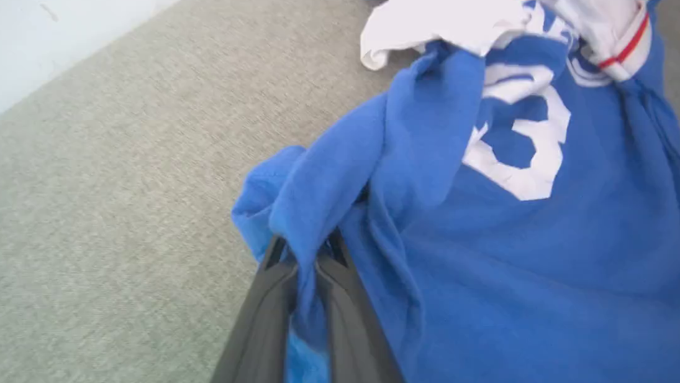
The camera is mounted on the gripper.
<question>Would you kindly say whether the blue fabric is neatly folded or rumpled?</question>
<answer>The blue fabric is rumpled.</answer>
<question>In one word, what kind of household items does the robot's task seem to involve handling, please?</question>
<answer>Clothes</answer>
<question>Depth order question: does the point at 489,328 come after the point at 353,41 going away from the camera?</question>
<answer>No.</answer>
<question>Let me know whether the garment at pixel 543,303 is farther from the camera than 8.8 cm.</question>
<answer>Yes.</answer>
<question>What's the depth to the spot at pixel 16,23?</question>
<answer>27.0 cm.</answer>
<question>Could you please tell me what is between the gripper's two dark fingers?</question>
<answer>A bunched-up part of the blue fabric is between the gripper's fingers.</answer>
